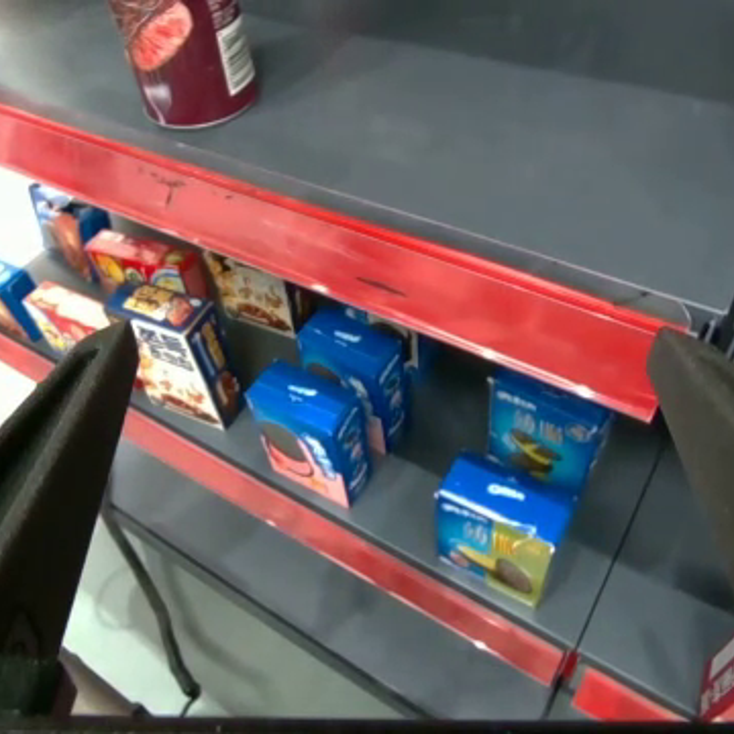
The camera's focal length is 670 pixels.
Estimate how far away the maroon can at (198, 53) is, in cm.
34.7
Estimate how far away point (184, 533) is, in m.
1.120
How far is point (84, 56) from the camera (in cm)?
43.4
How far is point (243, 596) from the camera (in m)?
1.052
